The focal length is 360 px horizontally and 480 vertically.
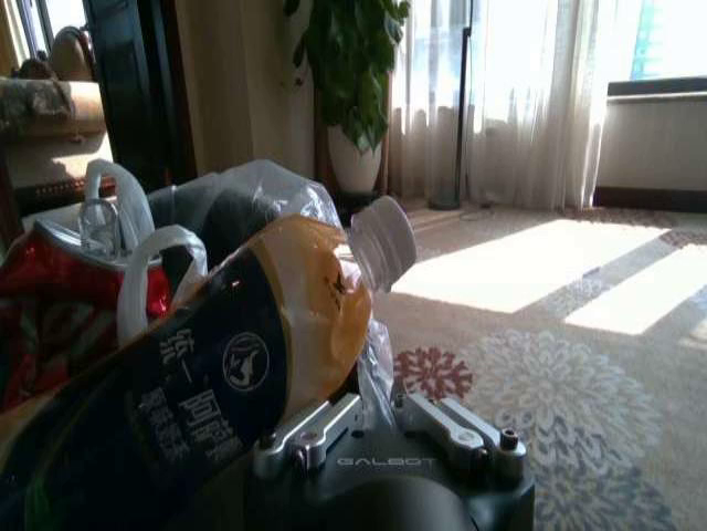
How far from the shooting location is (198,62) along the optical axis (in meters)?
1.924

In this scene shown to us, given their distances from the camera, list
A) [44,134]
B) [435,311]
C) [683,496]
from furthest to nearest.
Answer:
[44,134] > [435,311] > [683,496]

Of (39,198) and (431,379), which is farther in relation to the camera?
(39,198)

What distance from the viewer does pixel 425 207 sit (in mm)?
2292

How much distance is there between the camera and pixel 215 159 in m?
2.048

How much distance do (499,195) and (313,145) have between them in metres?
1.248

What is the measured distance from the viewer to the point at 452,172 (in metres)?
2.473

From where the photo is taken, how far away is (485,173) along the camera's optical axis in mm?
2331

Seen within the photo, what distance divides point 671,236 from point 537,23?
108.4 centimetres

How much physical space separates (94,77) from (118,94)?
1.266 m

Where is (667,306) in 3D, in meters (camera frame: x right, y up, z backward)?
(0.979, -0.082, -1.126)

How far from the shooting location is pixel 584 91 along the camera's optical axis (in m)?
1.973

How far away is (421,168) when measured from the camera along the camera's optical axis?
8.397ft

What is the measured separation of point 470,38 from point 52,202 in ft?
10.514

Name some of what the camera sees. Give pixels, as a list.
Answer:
- white plastic bag (134, 294)
- red crinkled wrapper (56, 320)

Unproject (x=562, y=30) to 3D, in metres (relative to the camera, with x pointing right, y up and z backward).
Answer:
(1.130, 0.994, -1.961)

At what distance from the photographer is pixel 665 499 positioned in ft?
1.977

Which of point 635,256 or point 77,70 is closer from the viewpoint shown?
point 635,256
